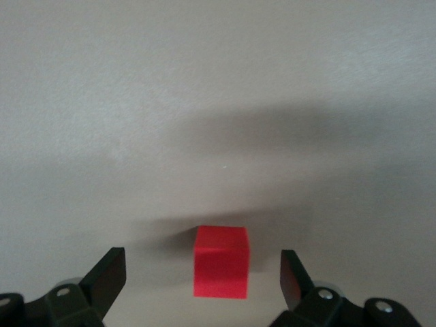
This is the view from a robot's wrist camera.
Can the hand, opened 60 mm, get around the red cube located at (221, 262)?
yes
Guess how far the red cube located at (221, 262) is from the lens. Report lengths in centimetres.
15.7 cm
